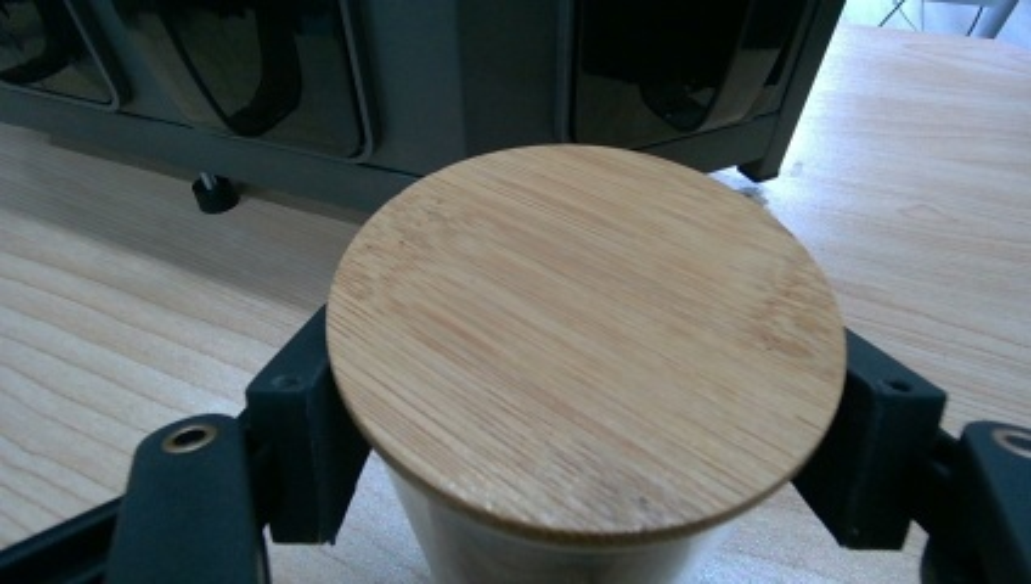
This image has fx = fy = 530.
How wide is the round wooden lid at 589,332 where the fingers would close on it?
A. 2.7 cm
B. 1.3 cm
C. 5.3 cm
C
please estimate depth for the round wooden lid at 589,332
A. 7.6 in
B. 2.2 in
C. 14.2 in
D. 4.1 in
B
